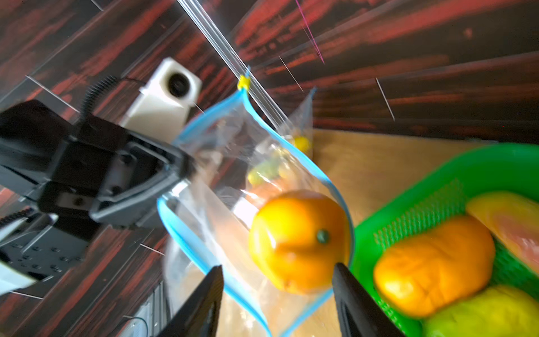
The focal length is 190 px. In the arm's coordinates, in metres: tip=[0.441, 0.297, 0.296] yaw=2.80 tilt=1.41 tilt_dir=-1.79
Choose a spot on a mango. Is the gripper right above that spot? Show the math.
Mango: at (297, 239)
Where the gripper would land: (304, 296)
Gap right in the image ≈ 0.010 m, ignoring height (the point only appears left of the landing spot because of the viewpoint)
Gap up in the image ≈ 0.020 m
Image right, in the arm's axes = (cos(yaw), sin(yaw)) = (cos(2.80), sin(2.80)) = (-0.942, 0.335)
Image up, in the arm's axes = (-sin(yaw), cos(yaw)) = (-0.335, -0.942)
Move = gap right · image right + gap up · image up = 0.010 · (-0.942, 0.335) + 0.020 · (-0.335, -0.942) = (-0.016, -0.015) m
Target = tip + move = (0.441, 0.297) + (-0.016, -0.015) = (0.425, 0.282) m
Length of the move = √((-0.016)² + (-0.015)²) = 0.022 m
Lined up (within 0.02 m)? 0.022 ≥ 0.02, so no
